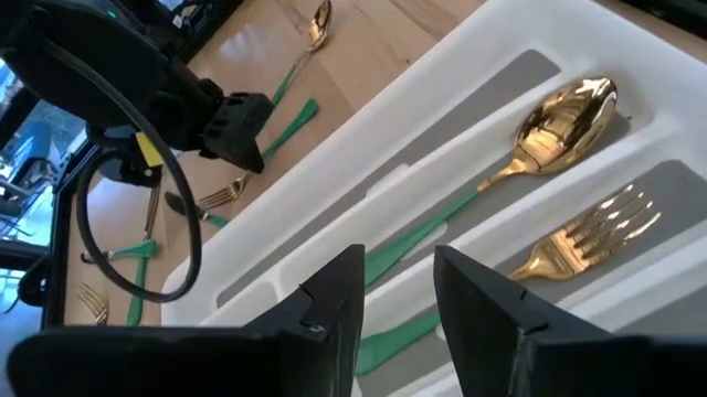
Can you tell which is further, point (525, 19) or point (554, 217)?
point (525, 19)

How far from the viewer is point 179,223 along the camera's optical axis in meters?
0.433

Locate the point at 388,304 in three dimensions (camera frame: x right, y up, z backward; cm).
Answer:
(2.1, -7.0, -24.3)

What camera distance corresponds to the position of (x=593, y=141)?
0.640 ft

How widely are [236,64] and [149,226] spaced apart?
0.248 m

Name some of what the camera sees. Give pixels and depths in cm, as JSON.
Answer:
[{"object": "spoon", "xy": [563, 116], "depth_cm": 20.2}, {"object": "fork", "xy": [608, 226], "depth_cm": 18.9}]

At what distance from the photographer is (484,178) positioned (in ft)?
0.780

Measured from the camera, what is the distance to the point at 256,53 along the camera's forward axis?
47.4 centimetres

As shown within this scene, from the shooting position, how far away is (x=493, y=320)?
0.217 ft

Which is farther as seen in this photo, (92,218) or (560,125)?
(92,218)

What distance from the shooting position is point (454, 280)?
0.280 ft

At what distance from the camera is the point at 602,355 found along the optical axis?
3.9cm

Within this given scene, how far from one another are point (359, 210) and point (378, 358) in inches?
4.16

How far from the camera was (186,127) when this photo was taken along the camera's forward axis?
12.18 inches

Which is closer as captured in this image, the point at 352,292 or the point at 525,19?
the point at 352,292

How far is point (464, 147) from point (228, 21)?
0.484m

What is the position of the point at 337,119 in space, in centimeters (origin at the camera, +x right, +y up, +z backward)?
(-1.9, 8.0, -34.5)

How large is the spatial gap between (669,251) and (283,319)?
202mm
